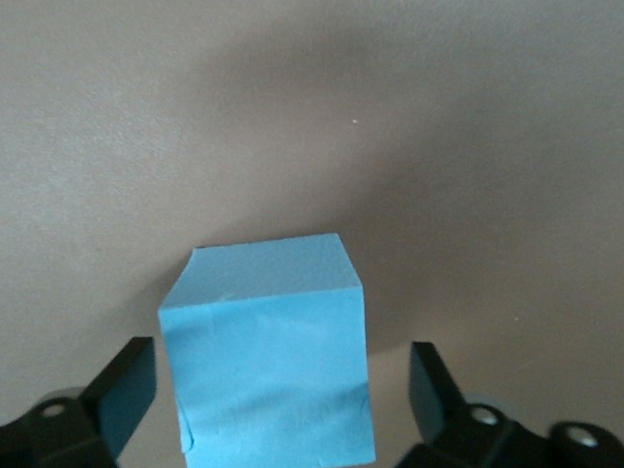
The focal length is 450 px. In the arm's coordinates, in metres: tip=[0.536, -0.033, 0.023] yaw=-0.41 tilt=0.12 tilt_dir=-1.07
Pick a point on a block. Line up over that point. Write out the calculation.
Block: pixel (266, 368)
Going straight down, the gripper lands at: (283, 368)
Offset right in the image: about -0.005 m
Offset up in the image: about 0.019 m
Image right, in the arm's axes = (cos(yaw), sin(yaw)) = (cos(-0.41), sin(-0.41)) = (0.917, -0.399)
Image up, in the arm's axes = (-sin(yaw), cos(yaw)) = (0.399, 0.917)
Move = offset right * image right + offset up * image up = -0.005 * (0.917, -0.399) + 0.019 * (0.399, 0.917) = (0.003, 0.019) m
New position = tip + move = (0.536, -0.033) + (0.003, 0.019) = (0.539, -0.014) m
Length of the move = sqrt(0.003^2 + 0.019^2) = 0.019 m
Lined up to begin with (within 0.02 m)? 0.019 < 0.02, so yes
